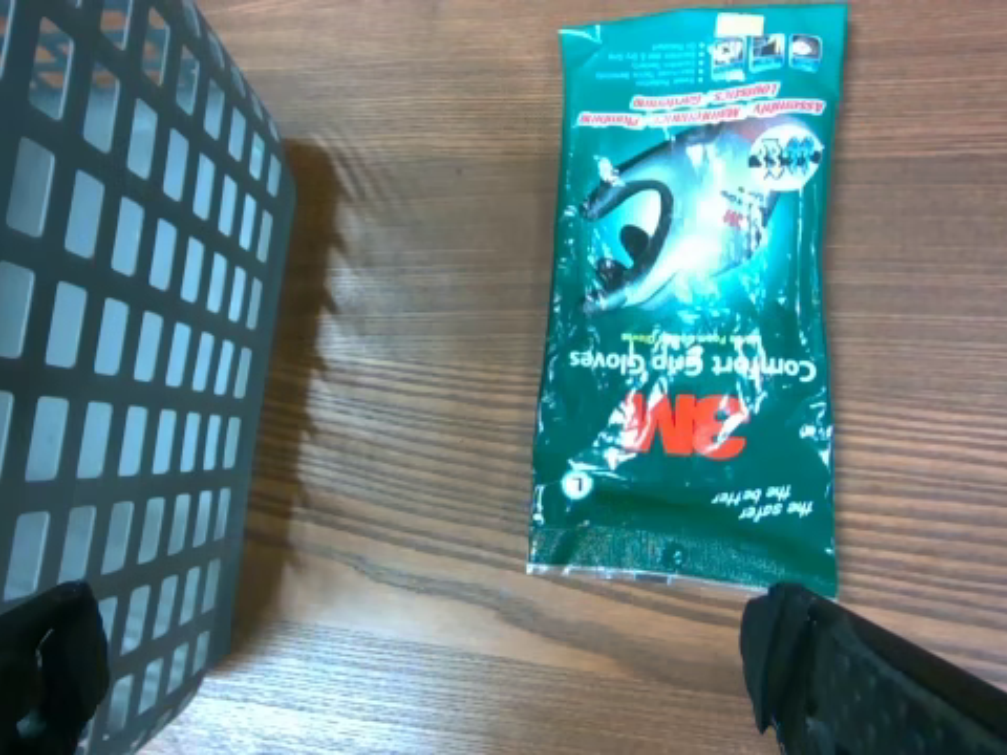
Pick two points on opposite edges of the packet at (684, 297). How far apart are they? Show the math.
Actual size ≈ 12.8 cm
Opposite edges: (552, 296), (820, 300)
Size in pixels = √((820 - 552)² + (300 - 296)²) = 268 px
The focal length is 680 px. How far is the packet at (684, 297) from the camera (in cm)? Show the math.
Depth = focal length · actual size / size in pixels = 680 · 12.8 / 268 = 32.5 cm
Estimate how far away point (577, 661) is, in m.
0.346
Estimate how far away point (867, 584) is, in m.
0.317
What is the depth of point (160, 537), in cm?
28.9
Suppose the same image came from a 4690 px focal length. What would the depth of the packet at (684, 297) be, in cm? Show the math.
Depth = focal length · actual size / size in pixels = 4690 · 12.8 / 268 = 224.0 cm
